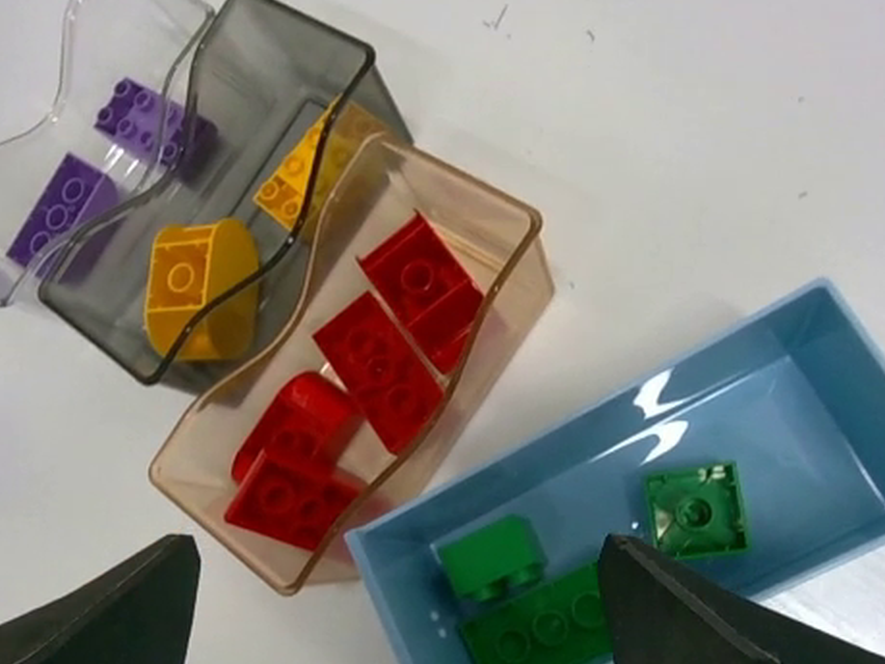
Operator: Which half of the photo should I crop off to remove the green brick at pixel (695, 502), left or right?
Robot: Right.
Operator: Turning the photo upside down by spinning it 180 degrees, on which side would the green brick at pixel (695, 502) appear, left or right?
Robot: Left.
